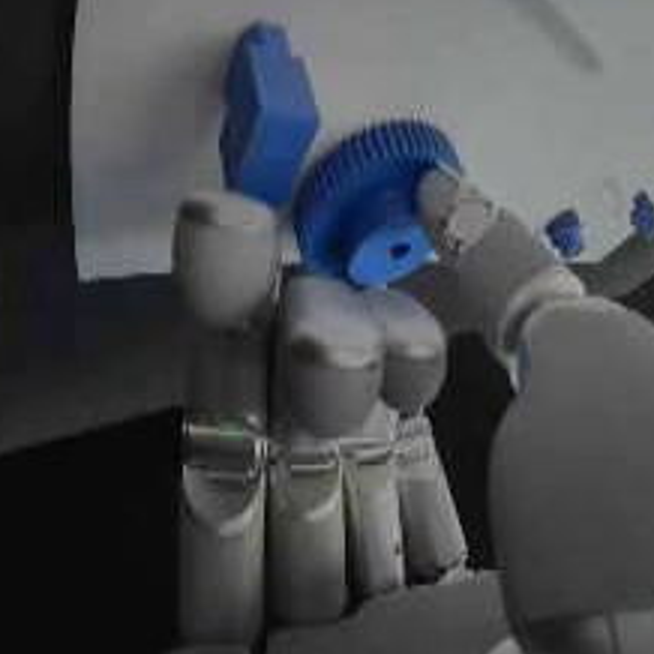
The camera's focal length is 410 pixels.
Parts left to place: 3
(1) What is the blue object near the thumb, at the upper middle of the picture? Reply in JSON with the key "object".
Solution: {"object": "gear"}
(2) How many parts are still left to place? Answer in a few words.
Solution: 3 parts
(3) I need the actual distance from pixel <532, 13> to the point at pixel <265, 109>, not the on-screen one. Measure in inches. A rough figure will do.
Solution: ~3 inches
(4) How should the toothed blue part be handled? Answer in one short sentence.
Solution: Hold it gently but firmly between the thumb and fingers so it doesn't slip.
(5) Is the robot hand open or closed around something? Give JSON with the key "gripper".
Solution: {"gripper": "closed"}
